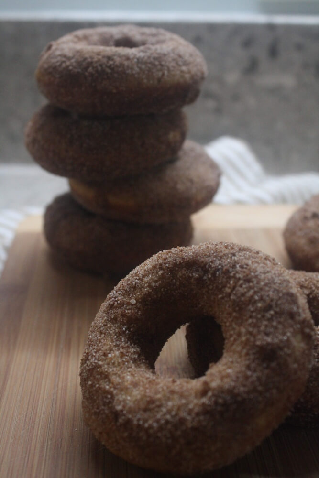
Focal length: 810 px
- Can the hand, opened 3.8 cm, get around the doughnut seen at (227, 384)? Reply YES or NO.
- NO
- Depth of the doughnut seen at (227, 384) from the viewer? No need to be exact.
- 26 cm
